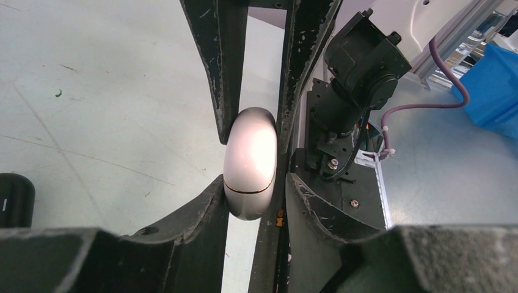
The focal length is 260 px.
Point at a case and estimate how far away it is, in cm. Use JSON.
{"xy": [250, 161], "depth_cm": 10.7}
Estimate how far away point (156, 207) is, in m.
0.247
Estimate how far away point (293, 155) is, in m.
0.348
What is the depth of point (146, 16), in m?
0.435
